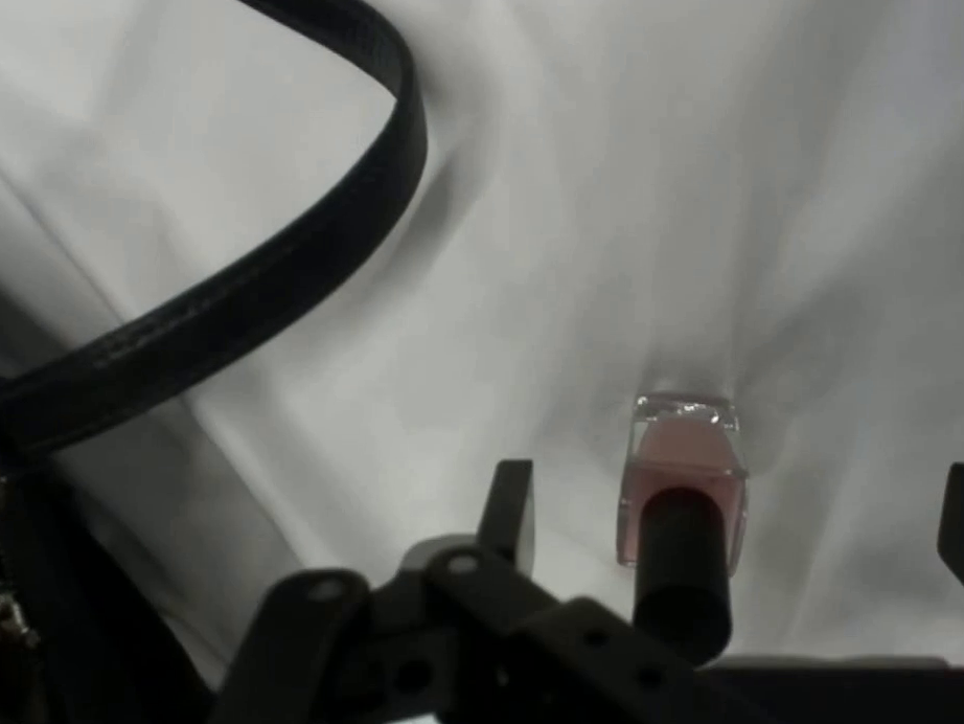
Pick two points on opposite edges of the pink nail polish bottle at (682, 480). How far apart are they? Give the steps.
True size ≈ 2.6 cm
Edges: (623, 476), (745, 486)
Size in pixels = √((745 − 623)² + (486 − 476)²) = 122 px
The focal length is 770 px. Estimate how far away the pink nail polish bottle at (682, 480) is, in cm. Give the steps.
Distance = focal length × true size ÷ size in pixels = 770 × 2.6 ÷ 122 = 16.4 cm
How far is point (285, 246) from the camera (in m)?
0.139
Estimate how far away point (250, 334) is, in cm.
14.2
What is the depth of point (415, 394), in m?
0.207
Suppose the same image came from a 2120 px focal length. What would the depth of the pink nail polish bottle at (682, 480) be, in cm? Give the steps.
Distance = focal length × true size ÷ size in pixels = 2120 × 2.6 ÷ 122 = 45.2 cm
